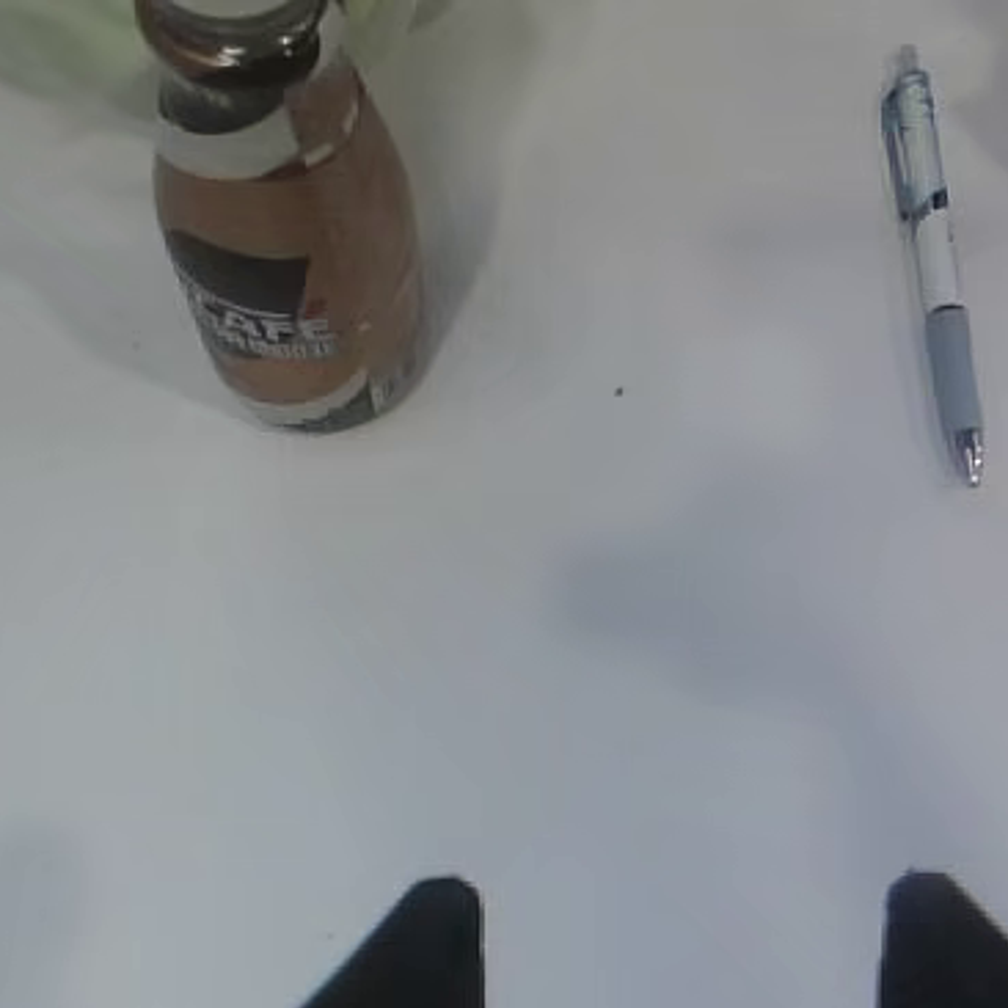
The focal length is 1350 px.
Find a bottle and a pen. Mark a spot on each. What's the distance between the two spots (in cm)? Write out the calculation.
Bottle: pixel (282, 180), depth ≈ 27.7 cm
Pen: pixel (912, 136), depth ≈ 41.8 cm
Offset in the image plane ≈ 16.5 cm
Depth offset = 41.8 − 27.7 = 14.1 cm
Straight-line distance = √(offset in the image plane² + depth offset²) = √(16.5² + 14.1²) = 21.7 cm
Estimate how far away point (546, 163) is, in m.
0.410
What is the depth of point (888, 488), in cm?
39.1
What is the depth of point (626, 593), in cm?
37.1
